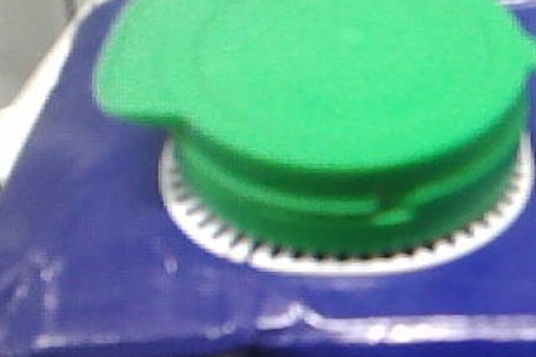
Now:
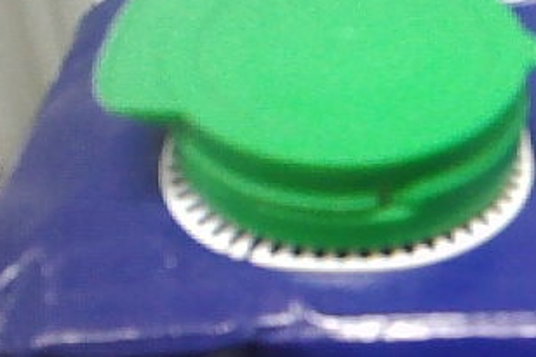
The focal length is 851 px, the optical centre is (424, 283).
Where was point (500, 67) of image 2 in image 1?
moved
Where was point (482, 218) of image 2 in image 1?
moved
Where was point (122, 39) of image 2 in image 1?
on the gripper
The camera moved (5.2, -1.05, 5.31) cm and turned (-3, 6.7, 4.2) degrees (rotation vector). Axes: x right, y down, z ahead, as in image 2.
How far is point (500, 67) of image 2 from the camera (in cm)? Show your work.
In image 1: it moved, so can't triangulate
Depth ≈ 6.2 cm
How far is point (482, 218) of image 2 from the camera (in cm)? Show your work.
In image 1: it moved, so can't triangulate
Depth ≈ 6.2 cm
